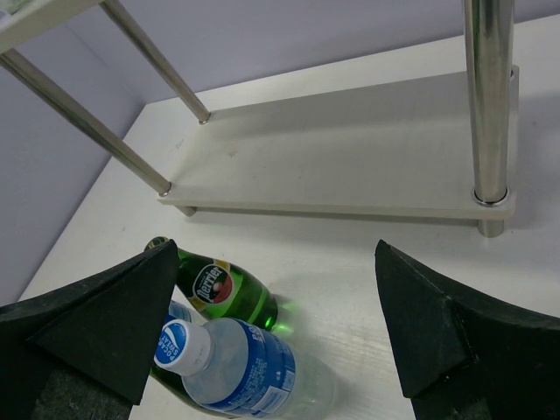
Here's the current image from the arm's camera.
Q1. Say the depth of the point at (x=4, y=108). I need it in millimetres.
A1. Somewhere near 697 mm.

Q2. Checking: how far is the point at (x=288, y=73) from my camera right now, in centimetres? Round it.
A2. Around 71 cm.

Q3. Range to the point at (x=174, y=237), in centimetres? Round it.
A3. Around 59 cm.

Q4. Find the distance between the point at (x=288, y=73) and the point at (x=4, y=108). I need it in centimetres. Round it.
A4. It comes to 59 cm.

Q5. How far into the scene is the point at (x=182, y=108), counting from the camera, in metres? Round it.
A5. Estimated at 0.85 m.

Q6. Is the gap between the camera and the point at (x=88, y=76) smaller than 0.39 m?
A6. no

